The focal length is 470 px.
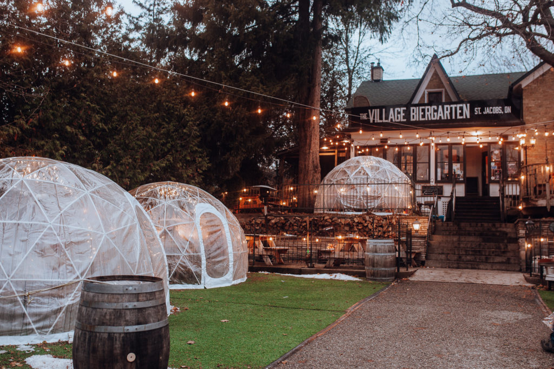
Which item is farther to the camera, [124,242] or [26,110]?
[26,110]

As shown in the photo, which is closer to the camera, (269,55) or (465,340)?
(465,340)

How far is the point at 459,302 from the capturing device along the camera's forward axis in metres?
9.15

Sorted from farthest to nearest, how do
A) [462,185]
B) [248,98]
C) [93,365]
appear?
1. [462,185]
2. [248,98]
3. [93,365]

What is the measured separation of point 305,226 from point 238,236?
5.28 m

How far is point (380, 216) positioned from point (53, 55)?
11325mm

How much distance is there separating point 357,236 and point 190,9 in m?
12.9

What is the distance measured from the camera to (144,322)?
3.98 meters

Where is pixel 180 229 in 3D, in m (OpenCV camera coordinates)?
(-2.24, 1.06, 10.87)

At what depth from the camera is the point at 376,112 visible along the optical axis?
932 inches

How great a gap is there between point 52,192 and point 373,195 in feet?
44.0

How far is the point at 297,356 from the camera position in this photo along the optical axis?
5.43 m

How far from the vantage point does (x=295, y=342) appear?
6.02m

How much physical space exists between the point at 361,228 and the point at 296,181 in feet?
37.1

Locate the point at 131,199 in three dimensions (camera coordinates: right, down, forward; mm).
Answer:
(-2493, 251, 8031)

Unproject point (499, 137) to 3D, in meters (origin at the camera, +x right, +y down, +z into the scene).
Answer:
(10.53, -2.23, 22.12)

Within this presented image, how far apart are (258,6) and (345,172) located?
747cm

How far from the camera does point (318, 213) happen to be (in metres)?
17.6

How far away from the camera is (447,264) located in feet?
46.2

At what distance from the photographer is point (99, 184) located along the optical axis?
7.54m

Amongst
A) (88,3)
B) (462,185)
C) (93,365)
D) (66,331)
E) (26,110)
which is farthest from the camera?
(462,185)

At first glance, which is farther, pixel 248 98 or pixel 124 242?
pixel 248 98

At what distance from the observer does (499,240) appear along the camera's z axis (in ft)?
50.1
